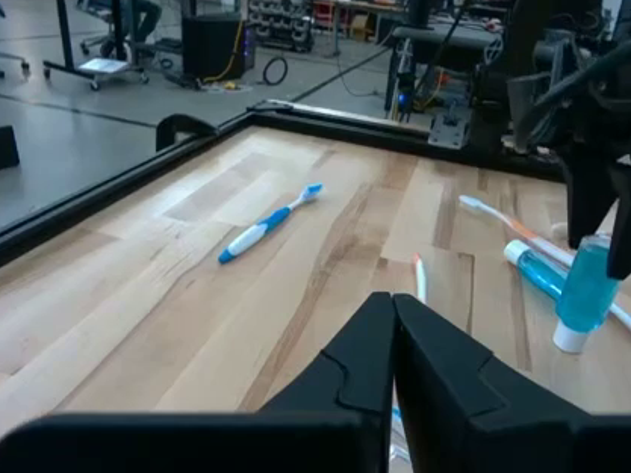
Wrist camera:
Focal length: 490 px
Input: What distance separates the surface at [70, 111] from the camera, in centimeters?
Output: 255.5 cm
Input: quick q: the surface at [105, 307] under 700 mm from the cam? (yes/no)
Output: yes
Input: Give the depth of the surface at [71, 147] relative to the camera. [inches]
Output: 88.0 in
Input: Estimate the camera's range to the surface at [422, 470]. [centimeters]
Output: 8.0 cm
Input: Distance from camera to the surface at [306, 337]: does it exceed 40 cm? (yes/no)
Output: no
